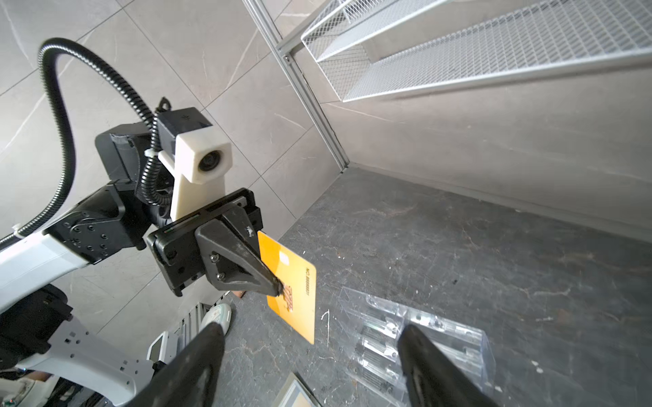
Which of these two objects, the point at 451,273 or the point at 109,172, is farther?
the point at 451,273

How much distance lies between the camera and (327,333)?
0.46 metres

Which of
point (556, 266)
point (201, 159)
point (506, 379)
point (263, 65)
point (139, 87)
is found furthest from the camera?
point (263, 65)

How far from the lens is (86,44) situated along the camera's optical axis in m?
0.52

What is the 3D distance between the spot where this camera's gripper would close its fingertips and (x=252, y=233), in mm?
112

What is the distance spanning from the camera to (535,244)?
36.6 centimetres

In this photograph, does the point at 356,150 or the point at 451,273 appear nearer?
the point at 451,273

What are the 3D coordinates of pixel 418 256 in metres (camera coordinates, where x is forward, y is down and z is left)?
(0.463, 0.100, -0.213)

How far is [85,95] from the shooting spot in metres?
0.53

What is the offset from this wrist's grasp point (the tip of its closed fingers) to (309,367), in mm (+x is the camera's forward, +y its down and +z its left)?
(343, 243, 9)

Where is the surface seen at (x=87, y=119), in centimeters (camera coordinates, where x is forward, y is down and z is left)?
(54.6, -19.0, 54.2)

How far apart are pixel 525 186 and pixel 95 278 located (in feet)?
3.37

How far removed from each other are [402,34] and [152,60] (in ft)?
1.94

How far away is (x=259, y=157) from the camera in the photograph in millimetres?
757

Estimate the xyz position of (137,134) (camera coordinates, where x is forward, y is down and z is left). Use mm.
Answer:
(200, -57, 155)

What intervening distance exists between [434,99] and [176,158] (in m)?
0.45

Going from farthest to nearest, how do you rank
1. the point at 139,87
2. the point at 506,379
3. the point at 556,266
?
1. the point at 139,87
2. the point at 556,266
3. the point at 506,379

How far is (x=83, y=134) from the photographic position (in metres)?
0.55

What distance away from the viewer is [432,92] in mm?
423

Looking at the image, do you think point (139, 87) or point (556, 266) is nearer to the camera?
point (556, 266)

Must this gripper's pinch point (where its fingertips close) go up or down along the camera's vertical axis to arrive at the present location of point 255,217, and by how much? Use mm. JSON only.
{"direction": "up", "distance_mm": 37}

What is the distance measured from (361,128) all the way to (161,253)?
0.62 metres

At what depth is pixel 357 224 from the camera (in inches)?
24.53

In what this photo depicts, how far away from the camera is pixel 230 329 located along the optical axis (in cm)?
62.9

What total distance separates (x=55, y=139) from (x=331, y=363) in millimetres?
765

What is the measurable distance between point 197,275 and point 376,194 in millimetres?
546

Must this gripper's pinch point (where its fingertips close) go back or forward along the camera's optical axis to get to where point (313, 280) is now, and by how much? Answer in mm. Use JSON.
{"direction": "forward", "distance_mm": 42}
